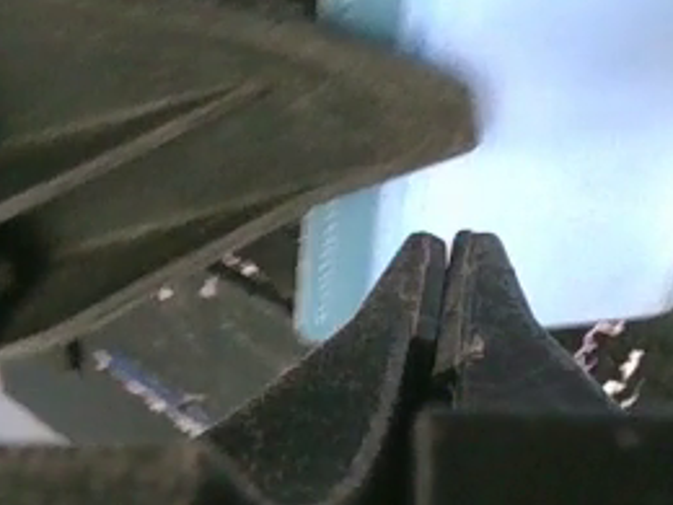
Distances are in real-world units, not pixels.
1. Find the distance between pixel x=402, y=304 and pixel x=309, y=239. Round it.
9 centimeters
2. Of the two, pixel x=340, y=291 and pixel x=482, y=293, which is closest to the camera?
pixel x=482, y=293
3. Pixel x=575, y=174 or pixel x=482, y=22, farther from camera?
pixel x=575, y=174
